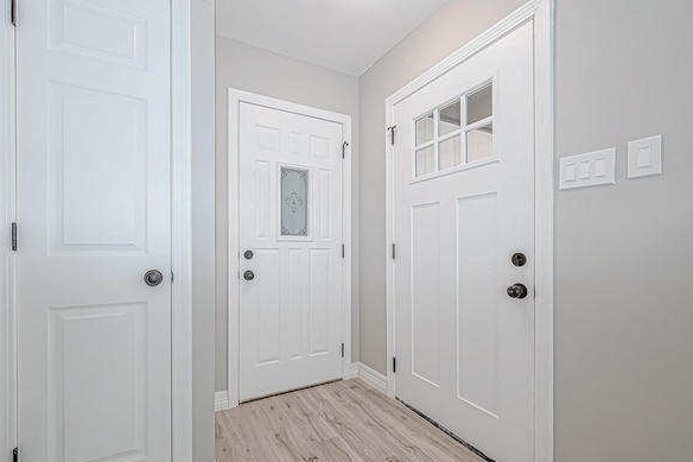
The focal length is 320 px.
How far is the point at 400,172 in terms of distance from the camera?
222 centimetres

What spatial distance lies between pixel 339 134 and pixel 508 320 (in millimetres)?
1791

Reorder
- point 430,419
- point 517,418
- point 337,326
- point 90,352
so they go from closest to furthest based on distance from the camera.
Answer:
point 90,352, point 517,418, point 430,419, point 337,326

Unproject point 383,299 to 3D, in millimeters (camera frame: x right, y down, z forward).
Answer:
(267, 503, 2355)

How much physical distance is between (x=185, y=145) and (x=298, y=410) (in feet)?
5.61

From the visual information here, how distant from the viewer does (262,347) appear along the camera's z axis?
7.29ft

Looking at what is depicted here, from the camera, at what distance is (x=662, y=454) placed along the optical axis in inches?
41.2

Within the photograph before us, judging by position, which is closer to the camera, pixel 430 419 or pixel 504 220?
pixel 504 220

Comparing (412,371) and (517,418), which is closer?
(517,418)

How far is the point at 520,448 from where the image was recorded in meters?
1.45

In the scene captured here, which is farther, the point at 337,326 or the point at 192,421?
the point at 337,326

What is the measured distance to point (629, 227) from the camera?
1136 mm

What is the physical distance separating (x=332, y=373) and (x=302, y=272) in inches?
33.0

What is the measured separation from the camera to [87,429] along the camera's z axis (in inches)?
44.2

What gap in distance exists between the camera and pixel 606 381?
3.88 ft

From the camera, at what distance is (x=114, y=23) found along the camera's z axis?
120cm

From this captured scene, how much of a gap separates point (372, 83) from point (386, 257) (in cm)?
136

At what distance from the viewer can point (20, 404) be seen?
1045 millimetres

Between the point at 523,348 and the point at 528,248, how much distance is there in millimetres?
446

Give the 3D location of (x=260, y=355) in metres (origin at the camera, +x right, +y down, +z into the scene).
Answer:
(-0.61, 0.87, 2.21)

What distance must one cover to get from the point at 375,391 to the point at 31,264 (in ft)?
6.90

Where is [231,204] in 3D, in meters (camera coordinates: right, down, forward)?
(-0.78, -0.18, 2.14)

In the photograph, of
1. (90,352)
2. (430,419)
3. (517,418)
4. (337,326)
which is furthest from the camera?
(337,326)
